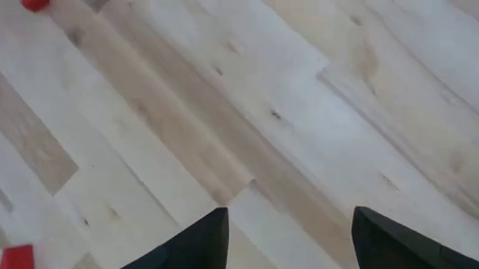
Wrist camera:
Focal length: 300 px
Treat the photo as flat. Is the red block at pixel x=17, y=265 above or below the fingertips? below
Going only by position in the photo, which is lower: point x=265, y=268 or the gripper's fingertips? point x=265, y=268
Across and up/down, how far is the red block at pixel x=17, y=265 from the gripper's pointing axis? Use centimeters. 27 centimeters to the left; 15 centimeters down
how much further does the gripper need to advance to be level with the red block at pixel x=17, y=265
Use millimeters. 162 millimeters
